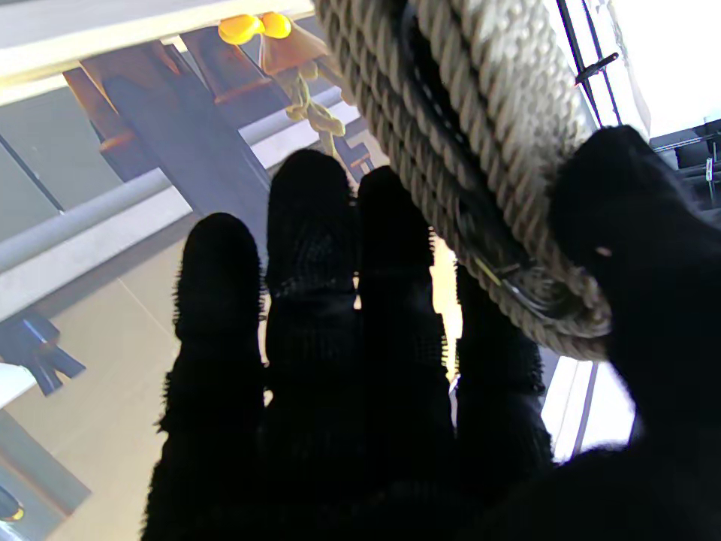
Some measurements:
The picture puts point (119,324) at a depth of 13 inches.
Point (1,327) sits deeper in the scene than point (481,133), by 8 inches.
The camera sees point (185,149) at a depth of 15 inches.
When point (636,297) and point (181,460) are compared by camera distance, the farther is point (181,460).
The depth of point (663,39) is 116 inches.
